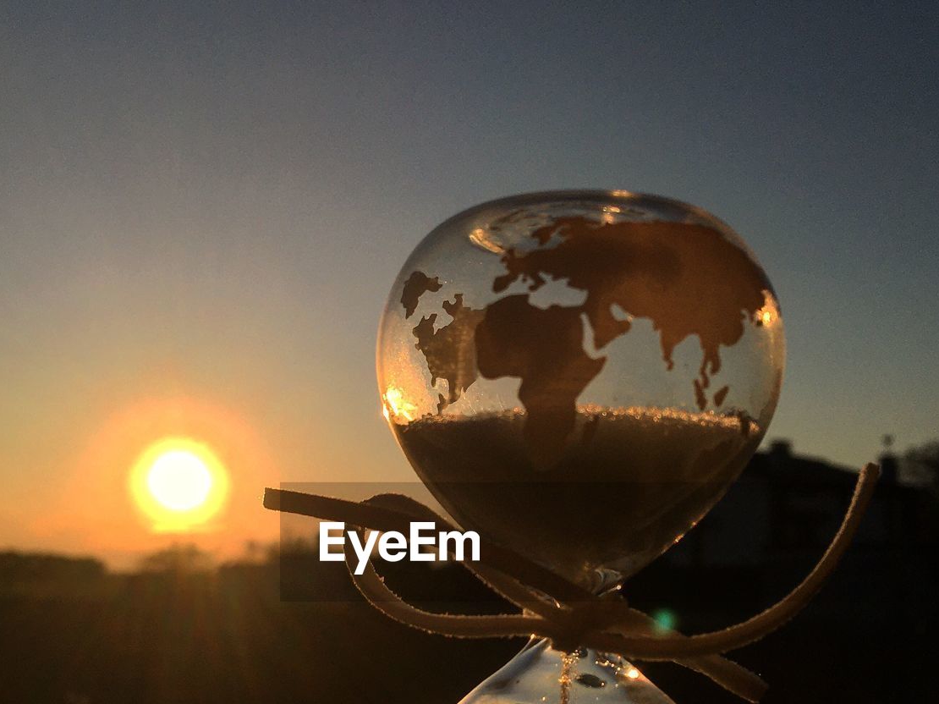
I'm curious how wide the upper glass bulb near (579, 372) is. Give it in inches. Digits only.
2.7

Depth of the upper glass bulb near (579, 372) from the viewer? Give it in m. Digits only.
0.283

